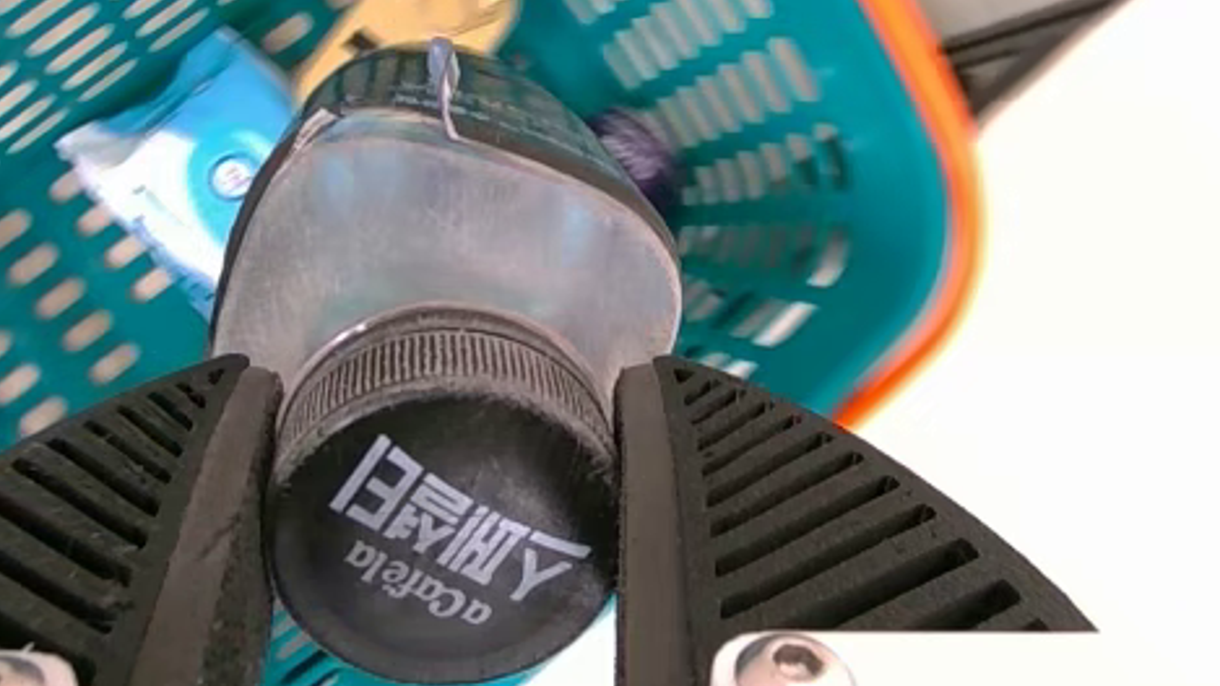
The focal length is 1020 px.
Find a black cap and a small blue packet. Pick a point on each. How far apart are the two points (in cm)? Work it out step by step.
Black cap: at (443, 515), depth ≈ 10.8 cm
Small blue packet: at (170, 165), depth ≈ 39.8 cm
Difference in the image plane ≈ 14.9 cm
Depth difference = 39.8 - 10.8 = 29.0 cm
Total distance = sqrt(difference in the image plane^2 + depth difference^2) = sqrt(14.9^2 + 29.0^2) = 32.6 cm
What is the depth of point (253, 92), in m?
0.41
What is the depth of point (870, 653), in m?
0.07
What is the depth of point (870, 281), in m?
0.33
